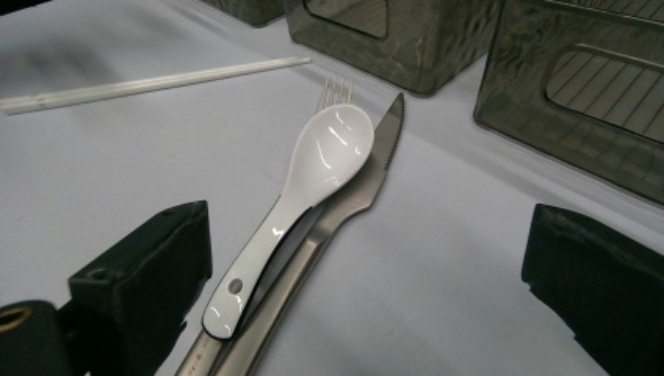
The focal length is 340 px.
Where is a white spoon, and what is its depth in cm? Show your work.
Pixel: (335, 141)
Opposite edges: (204, 314), (360, 110)
Size in the image = sqrt((360 - 204)**2 + (314 - 110)**2) = 257 px
Actual size ~ 12.9 cm
Depth = focal length * actual size / size in the image = 340 * 12.9 / 257 = 17.1 cm
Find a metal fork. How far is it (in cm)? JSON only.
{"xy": [209, 348], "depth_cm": 13.7}
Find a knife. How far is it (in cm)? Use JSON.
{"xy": [230, 357], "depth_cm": 13.4}
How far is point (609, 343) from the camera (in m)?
0.067
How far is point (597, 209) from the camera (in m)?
0.161
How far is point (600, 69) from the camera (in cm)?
23.2
